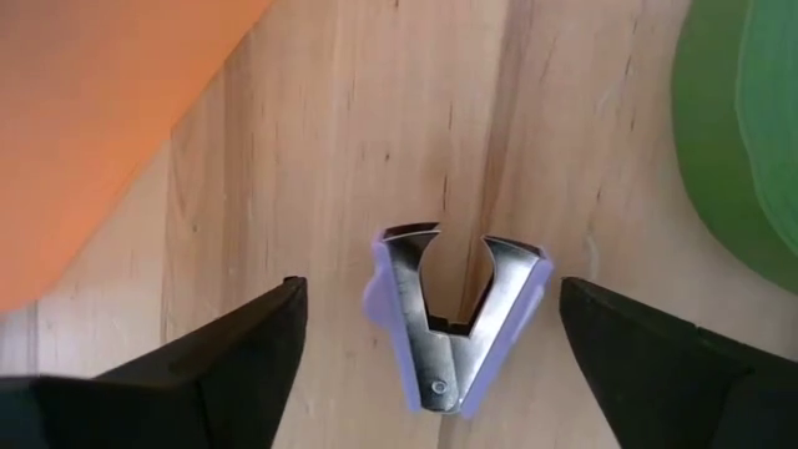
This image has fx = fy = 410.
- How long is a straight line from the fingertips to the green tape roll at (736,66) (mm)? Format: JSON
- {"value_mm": 81}
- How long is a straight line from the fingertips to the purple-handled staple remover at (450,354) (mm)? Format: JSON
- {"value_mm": 19}
